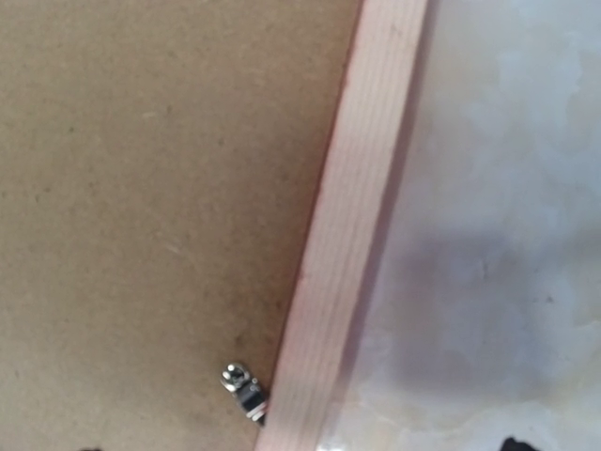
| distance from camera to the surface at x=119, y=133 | 0.13 m |
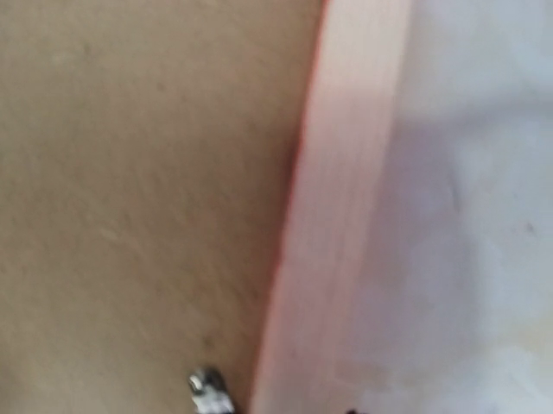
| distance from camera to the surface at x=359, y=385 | 0.10 m |
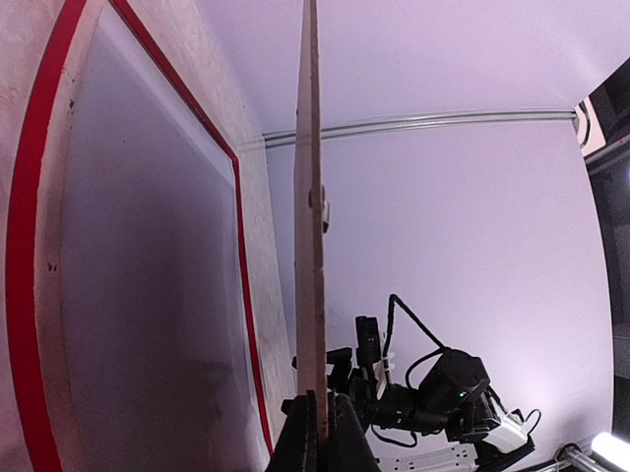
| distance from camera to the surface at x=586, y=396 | 0.73 m |
